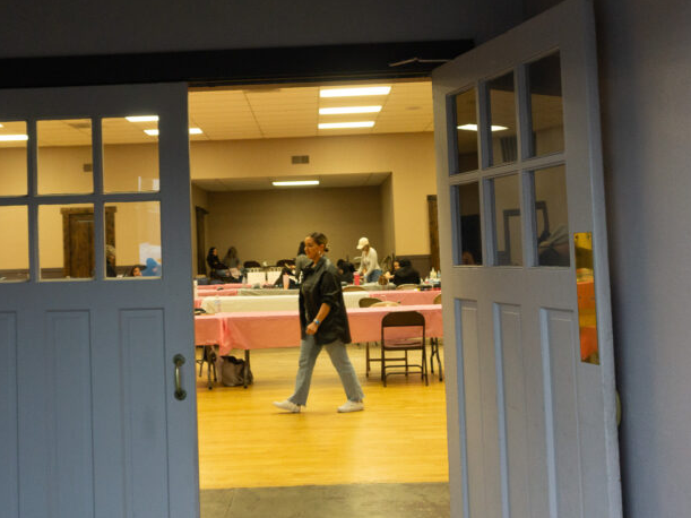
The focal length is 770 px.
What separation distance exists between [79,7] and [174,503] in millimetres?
2304

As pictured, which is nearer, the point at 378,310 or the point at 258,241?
the point at 378,310

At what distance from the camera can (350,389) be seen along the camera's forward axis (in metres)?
7.40

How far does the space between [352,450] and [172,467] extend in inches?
107

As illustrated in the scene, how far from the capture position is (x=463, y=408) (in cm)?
334

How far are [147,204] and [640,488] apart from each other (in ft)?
7.38

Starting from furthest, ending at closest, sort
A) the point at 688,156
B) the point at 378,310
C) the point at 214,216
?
the point at 214,216 > the point at 378,310 > the point at 688,156

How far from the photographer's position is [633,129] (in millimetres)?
2483

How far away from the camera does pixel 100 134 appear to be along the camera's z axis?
3.43 m

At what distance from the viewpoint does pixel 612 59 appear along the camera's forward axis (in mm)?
2605

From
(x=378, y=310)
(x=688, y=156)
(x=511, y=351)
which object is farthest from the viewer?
(x=378, y=310)

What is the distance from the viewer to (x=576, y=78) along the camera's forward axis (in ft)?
8.20

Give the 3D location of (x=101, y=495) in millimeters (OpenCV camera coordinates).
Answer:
(-1087, 1051, 3421)

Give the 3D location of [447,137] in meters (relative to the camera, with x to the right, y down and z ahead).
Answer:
(0.45, -0.54, 3.42)

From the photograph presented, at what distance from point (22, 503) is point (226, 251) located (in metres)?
15.8

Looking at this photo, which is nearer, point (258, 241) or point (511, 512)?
point (511, 512)

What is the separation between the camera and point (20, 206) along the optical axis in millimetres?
3397

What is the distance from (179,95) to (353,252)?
1551 centimetres

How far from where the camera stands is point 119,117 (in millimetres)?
3400

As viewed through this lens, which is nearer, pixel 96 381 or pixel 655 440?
pixel 655 440

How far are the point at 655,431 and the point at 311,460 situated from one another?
3.61 meters

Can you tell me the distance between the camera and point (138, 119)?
11.2ft

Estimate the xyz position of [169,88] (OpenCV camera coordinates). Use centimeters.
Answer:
(-80, -77, 343)
